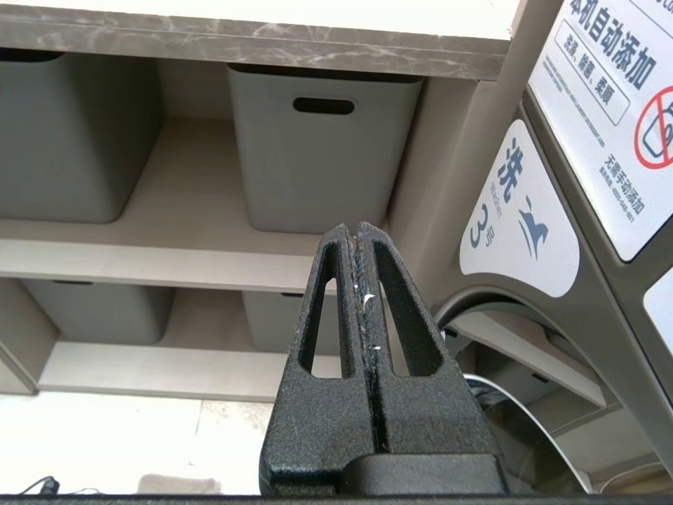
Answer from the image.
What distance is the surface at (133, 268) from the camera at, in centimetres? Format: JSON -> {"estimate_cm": 70.9}
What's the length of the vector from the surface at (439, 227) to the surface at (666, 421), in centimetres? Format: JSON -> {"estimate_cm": 36.7}
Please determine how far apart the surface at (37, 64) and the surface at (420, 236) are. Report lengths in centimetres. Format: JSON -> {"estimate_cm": 50.7}
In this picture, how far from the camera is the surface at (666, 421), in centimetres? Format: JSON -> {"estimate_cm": 18.5}
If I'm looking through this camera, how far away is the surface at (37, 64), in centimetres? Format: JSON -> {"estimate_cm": 52.7}
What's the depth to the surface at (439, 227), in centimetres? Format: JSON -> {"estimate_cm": 53.9}
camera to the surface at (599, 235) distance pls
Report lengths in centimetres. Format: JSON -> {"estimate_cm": 23.0}
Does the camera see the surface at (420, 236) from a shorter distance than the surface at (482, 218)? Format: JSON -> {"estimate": false}
